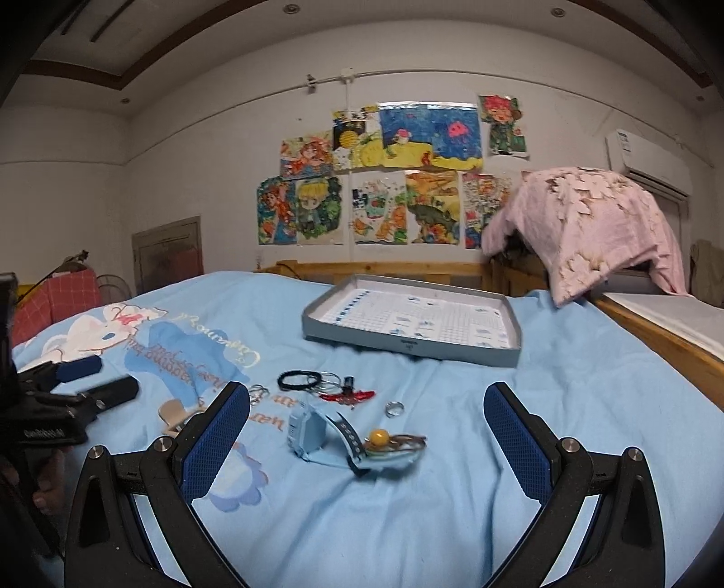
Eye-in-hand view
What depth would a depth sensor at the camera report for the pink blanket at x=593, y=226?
0.44 m

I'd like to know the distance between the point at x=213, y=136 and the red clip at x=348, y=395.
1.87 m

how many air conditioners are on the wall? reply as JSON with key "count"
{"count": 1}

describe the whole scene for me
A gripper is over a bed with a light-blue printed sheet, with a watch, hair ties and other small accessories scattered on it. A shallow grey tray with a printed white bottom sits behind them. Colorful children's-style drawings cover the back wall, and a pink floral cloth is draped over something on the right.

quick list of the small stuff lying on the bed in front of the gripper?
light-blue watch, hair ties, red clip, silver rings, tan item

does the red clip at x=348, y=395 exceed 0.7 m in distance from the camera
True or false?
false

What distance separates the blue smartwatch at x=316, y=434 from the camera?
0.22 m

